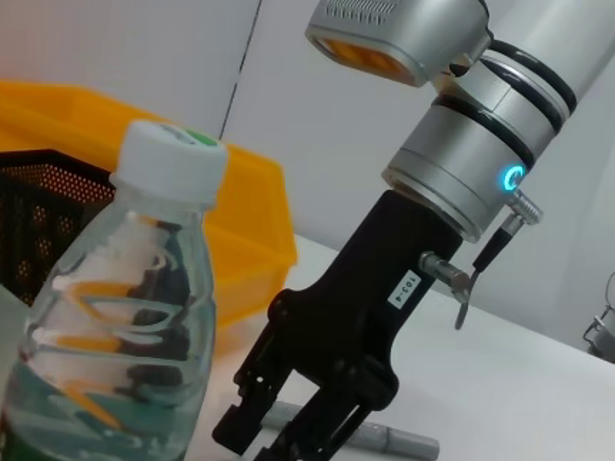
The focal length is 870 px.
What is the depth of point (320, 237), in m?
0.94
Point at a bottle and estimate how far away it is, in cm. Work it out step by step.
Location: (107, 384)
Edge pixels: (35, 304), (210, 356)
Size in pixels = √((210 − 35)² + (356 − 304)²) = 183 px
Real size ≈ 5.4 cm
Distance = focal length × real size ÷ size in pixels = 870 × 5.4 ÷ 183 = 25.7 cm
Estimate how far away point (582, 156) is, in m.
0.85
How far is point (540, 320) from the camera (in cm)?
87.9
